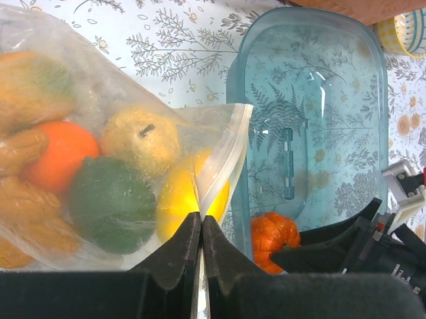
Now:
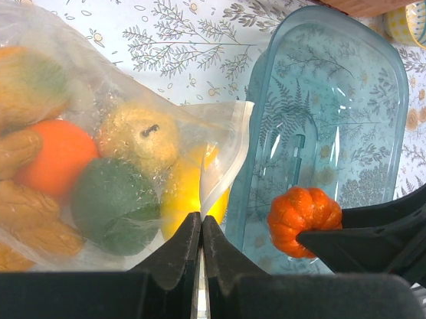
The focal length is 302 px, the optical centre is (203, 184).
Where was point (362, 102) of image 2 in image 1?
[355, 108]
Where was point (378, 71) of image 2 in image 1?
[369, 78]
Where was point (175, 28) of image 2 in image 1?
[176, 36]
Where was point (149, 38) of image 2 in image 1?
[151, 45]
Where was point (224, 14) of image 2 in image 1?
[222, 24]
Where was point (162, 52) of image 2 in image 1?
[164, 58]
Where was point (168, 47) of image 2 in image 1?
[169, 53]
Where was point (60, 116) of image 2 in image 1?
[66, 118]
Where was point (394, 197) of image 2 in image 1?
[388, 201]
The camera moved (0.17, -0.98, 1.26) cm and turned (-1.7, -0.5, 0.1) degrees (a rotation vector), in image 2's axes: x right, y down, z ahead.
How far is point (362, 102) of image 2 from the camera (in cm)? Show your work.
In image 1: (355, 108)
Lens distortion: small
With the camera's turn undone = (355, 108) rotated by (1.7, 0.5, -0.1) degrees = (359, 98)
Shift in y = 98 − 102 = -4 px, too small to triangulate
Depth by eye ≈ 48.7 cm
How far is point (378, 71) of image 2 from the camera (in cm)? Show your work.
In image 1: (369, 78)
Lens distortion: small
With the camera's turn undone = (369, 78) rotated by (1.7, 0.5, -0.1) degrees = (374, 67)
Shift in x = 374 − 378 = -4 px, too small to triangulate
Depth by eye ≈ 49.8 cm
